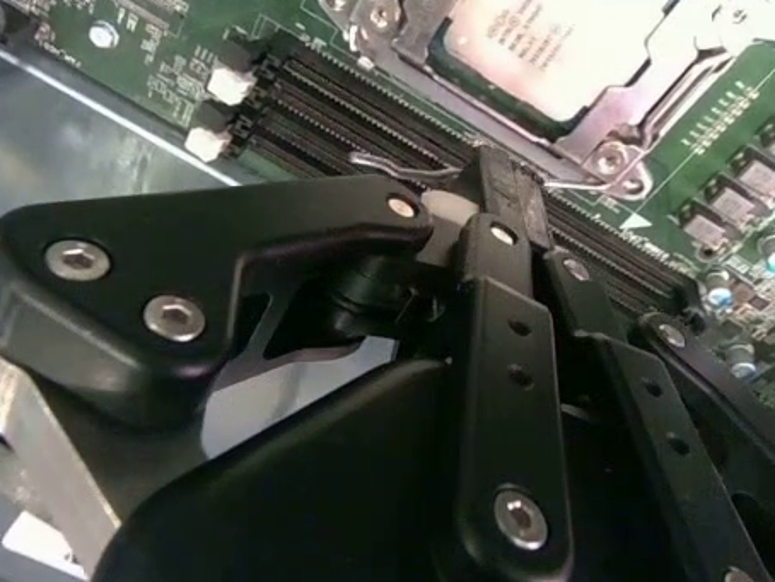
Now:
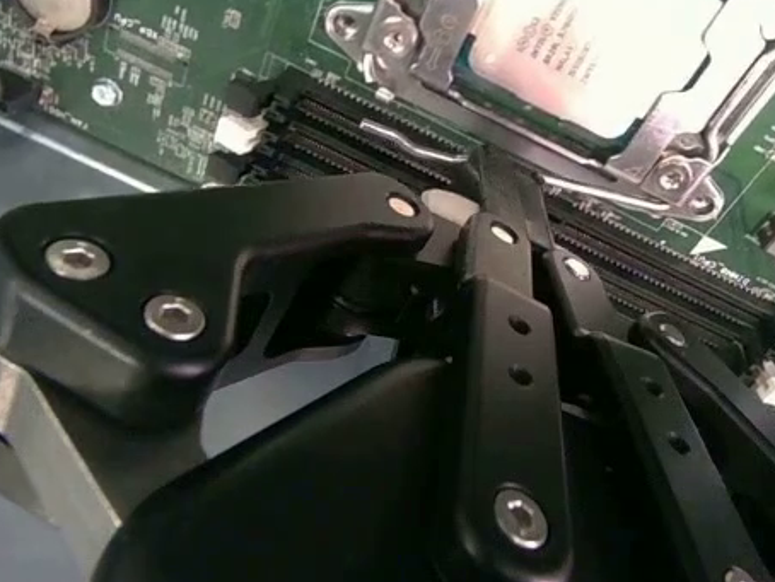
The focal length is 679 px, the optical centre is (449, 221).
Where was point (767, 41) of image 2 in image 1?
[699, 51]
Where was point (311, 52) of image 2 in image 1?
[301, 17]
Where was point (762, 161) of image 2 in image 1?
[687, 152]
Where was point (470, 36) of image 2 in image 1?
[447, 20]
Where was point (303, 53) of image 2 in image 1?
[293, 18]
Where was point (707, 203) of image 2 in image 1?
[638, 185]
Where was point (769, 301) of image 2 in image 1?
[683, 274]
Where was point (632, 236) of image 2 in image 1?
[572, 208]
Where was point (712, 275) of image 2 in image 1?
[637, 248]
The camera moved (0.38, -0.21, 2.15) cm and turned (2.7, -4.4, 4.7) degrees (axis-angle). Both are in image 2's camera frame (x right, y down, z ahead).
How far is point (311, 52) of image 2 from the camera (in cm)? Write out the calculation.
Match in image 1: (301, 17)
Lens distortion: small
Without the rotation = (301, 17) rotated by (-2.7, 4.4, -4.7) degrees = (342, 64)
Parallax in x = 342 − 311 = 31 px
Pixels from centre = 342 − 449 = -107 px
Depth = (focal length × move right − pixels from centre × move ahead) ÷ parallax = (679 × 0.38 − (-107) × 2.15) ÷ 31 = (258.02 − (-230.05)) ÷ 31 = 488.07 ÷ 31 = 15.7 cm
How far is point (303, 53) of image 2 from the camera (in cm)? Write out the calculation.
Match in image 1: (293, 18)
Lens distortion: small
Without the rotation = (293, 18) rotated by (-2.7, 4.4, -4.7) degrees = (334, 66)
Parallax in x = 334 − 303 = 31 px
Pixels from centre = 334 − 449 = -115 px
Depth = (focal length × move right − pixels from centre × move ahead) ÷ parallax = (679 × 0.38 − (-115) × 2.15) ÷ 31 = (258.02 − (-247.25)) ÷ 31 = 505.27 ÷ 31 = 16.3 cm
